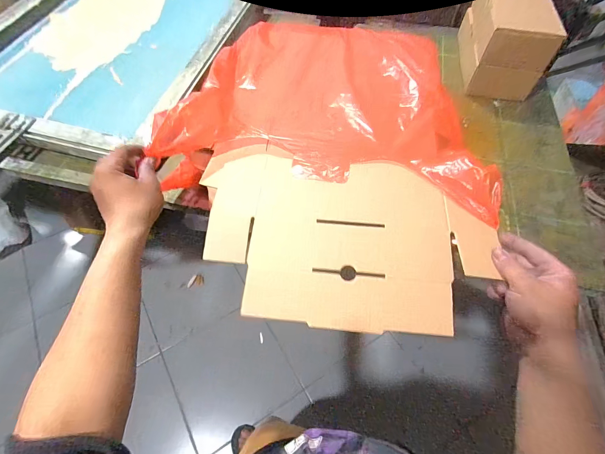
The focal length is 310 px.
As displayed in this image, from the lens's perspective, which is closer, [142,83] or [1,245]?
[142,83]

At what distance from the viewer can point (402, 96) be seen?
18.53 inches

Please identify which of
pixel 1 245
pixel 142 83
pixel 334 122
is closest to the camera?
pixel 334 122

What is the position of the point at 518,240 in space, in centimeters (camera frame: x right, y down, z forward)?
(23.3, 1.5, 33.8)

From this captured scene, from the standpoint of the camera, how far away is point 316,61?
0.526 m

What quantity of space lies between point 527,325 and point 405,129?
0.921 feet

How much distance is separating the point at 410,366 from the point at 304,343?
1.351ft

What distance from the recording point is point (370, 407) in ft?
3.736

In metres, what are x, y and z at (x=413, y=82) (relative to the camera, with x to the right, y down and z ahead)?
(0.169, -0.222, 0.481)

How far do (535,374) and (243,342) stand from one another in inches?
44.59

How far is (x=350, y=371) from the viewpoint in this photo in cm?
119.3

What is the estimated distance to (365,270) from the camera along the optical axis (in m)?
0.345

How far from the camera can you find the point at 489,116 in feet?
1.839

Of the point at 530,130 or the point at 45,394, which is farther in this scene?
the point at 530,130

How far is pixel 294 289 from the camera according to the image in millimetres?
340

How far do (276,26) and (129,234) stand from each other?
49.4 cm

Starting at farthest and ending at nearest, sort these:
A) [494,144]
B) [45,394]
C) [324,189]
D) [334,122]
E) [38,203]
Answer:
[38,203] → [494,144] → [334,122] → [324,189] → [45,394]

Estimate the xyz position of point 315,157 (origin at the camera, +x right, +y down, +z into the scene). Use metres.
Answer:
(0.017, -0.092, 0.413)

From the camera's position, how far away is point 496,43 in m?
0.510

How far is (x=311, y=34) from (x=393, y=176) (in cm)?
35.5

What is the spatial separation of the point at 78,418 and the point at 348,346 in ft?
3.574

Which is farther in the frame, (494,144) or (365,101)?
(494,144)

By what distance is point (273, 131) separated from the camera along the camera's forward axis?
428 millimetres
